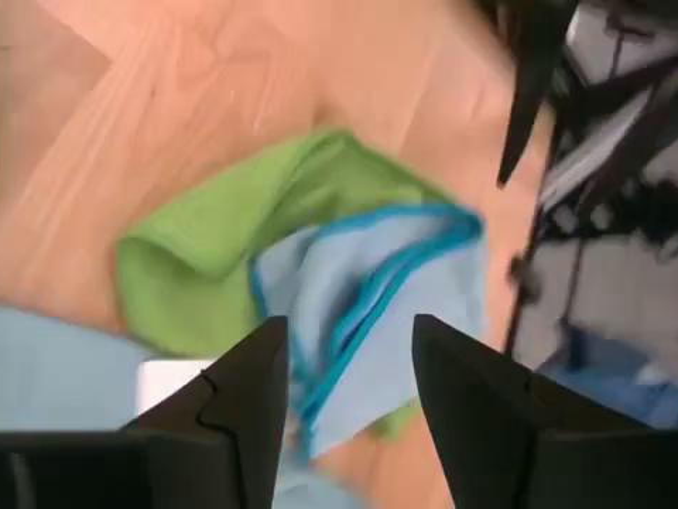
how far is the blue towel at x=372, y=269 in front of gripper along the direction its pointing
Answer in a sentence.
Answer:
Depth-wise, along the approach, the blue towel at x=372, y=269 lies in front of the fingers by 14.5 cm.
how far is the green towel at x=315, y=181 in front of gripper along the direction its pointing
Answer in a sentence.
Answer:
Depth-wise, along the approach, the green towel at x=315, y=181 lies in front of the fingers by 18.6 cm.
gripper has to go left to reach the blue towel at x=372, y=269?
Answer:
no
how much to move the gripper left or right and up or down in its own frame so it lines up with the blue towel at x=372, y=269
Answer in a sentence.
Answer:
The in-plane displacement from the gripper axis to the blue towel at x=372, y=269 amounts to 2.4 cm to the right and 3.8 cm down.
